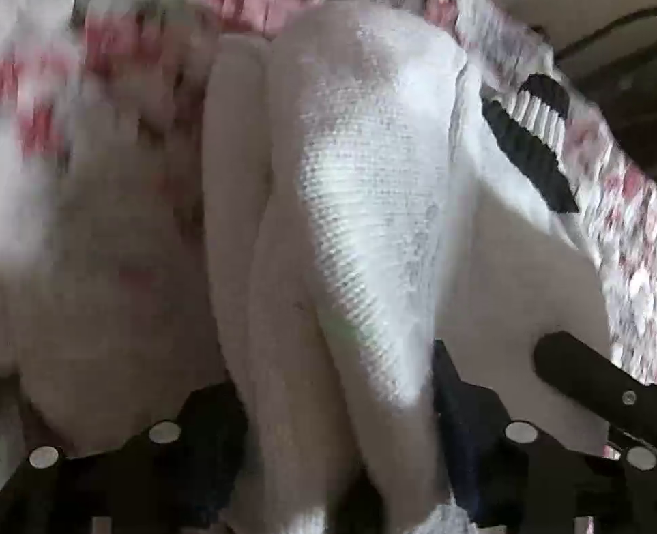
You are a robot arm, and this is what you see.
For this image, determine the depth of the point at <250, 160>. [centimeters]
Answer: Roughly 11.6cm from the viewpoint.
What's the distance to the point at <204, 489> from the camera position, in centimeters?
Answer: Depth: 7.0cm.
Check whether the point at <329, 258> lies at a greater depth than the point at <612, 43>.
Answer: No.
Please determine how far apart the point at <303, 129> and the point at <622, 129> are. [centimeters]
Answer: About 91.7cm, straight-line.
